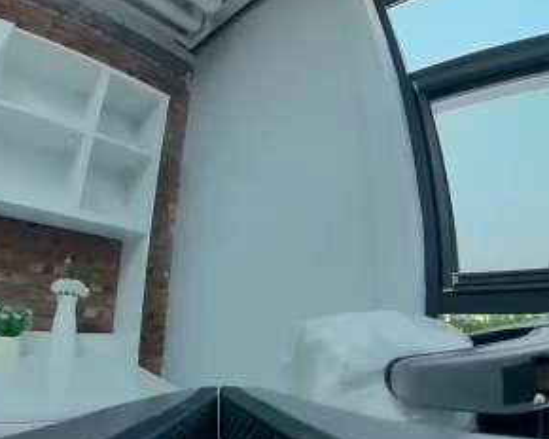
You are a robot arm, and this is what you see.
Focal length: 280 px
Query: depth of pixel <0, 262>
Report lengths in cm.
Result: 76
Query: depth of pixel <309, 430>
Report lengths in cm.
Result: 7
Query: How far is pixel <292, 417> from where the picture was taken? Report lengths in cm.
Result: 8
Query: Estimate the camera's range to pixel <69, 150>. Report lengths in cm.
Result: 95
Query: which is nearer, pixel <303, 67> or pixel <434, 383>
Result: pixel <434, 383>
